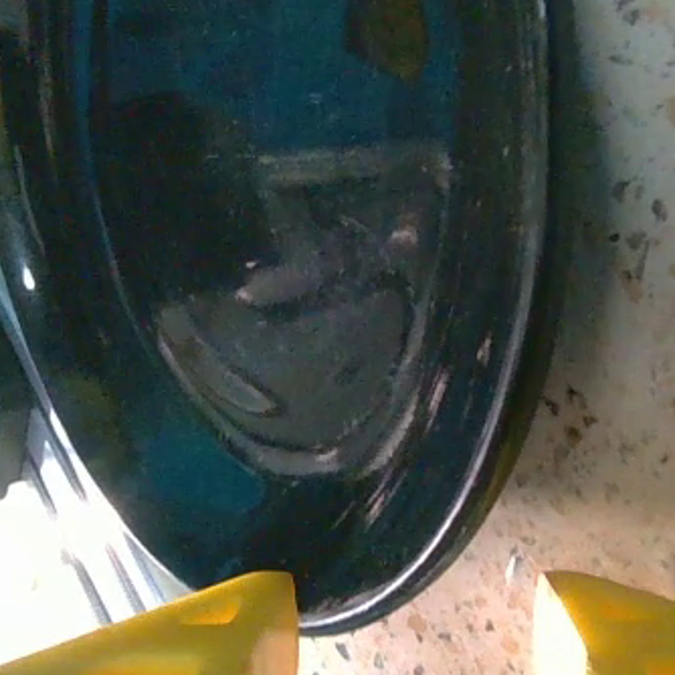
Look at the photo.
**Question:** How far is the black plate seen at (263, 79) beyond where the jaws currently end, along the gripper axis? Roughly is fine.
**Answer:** Approximately 5 cm.

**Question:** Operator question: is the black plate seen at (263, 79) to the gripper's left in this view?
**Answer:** Yes.

